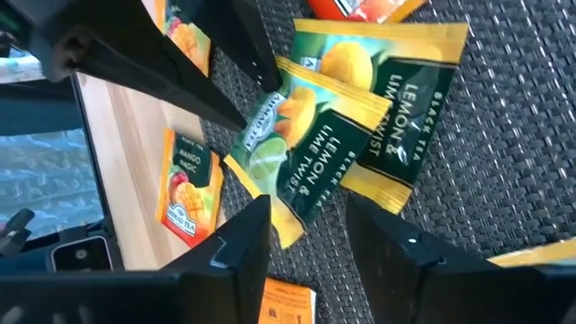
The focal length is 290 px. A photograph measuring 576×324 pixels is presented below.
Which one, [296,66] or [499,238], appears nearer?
[499,238]

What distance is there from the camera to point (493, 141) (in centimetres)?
9.7

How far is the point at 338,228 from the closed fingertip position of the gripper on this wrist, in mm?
32

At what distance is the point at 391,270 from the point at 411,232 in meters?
0.011

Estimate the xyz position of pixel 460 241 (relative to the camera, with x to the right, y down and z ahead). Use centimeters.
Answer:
(6.3, 2.9, 10.5)

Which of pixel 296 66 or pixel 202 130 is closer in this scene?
pixel 296 66

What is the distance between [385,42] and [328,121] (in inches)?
1.51

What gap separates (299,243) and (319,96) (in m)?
0.074

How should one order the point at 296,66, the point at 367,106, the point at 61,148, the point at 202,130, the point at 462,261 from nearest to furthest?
1. the point at 462,261
2. the point at 367,106
3. the point at 296,66
4. the point at 202,130
5. the point at 61,148

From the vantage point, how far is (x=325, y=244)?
0.141m

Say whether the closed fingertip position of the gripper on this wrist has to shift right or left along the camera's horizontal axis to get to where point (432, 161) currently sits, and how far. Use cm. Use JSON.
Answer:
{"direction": "right", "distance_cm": 4.4}

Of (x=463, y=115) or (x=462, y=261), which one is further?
(x=463, y=115)

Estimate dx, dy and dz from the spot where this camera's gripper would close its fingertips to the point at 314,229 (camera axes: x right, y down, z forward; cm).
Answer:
(0.4, 1.5, 3.4)

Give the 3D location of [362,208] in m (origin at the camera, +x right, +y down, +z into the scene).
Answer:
(0.024, 0.015, 0.093)

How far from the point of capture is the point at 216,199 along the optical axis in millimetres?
186

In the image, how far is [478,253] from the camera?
4.01 inches

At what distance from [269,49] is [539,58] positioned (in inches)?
4.15

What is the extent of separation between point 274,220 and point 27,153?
229.8cm

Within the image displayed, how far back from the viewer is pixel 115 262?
0.281 metres

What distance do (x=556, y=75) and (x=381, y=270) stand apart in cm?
7.8

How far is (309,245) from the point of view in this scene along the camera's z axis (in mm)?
146

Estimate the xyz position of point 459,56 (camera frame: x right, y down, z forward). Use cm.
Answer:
(5.9, -3.6, 9.9)

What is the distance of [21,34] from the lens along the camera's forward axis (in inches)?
3.51

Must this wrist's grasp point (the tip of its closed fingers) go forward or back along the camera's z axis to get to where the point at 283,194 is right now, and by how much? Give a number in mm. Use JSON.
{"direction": "forward", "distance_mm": 37}

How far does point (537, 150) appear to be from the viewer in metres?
0.090

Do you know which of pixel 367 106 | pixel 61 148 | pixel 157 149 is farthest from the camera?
pixel 61 148

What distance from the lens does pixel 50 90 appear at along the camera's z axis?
7.034 feet
